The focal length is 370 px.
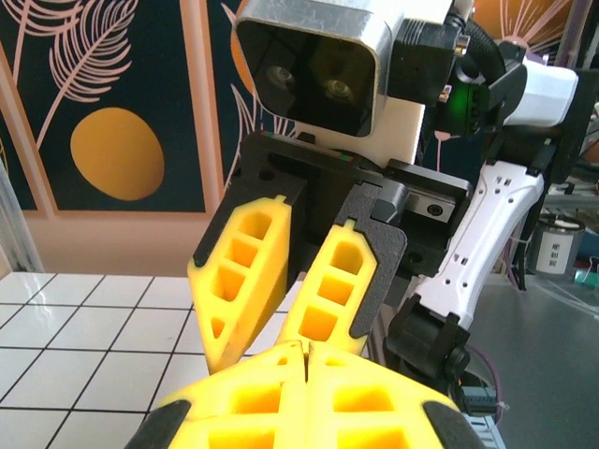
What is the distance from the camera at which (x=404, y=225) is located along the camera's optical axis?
0.160 m

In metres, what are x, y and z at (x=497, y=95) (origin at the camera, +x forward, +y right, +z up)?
(0.233, 0.127, 0.083)

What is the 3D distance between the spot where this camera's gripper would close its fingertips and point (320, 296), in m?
0.034

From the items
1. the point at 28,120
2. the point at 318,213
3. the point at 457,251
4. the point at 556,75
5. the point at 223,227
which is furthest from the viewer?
the point at 28,120

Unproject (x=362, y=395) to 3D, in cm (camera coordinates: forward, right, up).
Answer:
(7.3, 1.3, -3.3)

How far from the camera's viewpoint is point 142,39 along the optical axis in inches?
23.76

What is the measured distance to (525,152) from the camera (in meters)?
0.415

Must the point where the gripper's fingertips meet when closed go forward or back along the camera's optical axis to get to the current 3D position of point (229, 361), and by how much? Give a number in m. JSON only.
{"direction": "forward", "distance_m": 0.028}

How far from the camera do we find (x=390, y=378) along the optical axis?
72mm

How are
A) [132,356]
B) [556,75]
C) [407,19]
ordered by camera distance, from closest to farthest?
1. [407,19]
2. [556,75]
3. [132,356]

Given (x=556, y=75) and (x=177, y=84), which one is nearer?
(x=556, y=75)

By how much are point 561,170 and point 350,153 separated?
37.9cm

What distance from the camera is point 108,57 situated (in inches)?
24.34

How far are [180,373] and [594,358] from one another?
0.614m

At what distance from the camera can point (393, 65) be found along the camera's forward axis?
0.101 metres

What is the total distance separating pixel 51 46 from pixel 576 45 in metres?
0.836

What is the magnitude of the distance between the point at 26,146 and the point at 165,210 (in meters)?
0.281

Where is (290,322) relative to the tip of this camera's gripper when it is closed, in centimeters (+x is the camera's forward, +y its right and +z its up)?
(2.1, -0.4, 0.4)

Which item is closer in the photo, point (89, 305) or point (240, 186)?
point (240, 186)

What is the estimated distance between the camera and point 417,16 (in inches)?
3.69

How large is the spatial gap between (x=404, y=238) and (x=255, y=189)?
0.188 ft

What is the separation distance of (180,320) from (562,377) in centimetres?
58.7

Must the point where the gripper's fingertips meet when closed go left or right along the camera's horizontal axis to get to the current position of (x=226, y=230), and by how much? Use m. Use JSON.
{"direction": "left", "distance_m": 0.027}

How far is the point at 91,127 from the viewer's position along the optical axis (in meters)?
0.676

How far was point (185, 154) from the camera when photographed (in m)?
0.692

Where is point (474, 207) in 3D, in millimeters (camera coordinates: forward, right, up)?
(431, 206, 23)

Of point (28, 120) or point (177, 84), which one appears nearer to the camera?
point (177, 84)
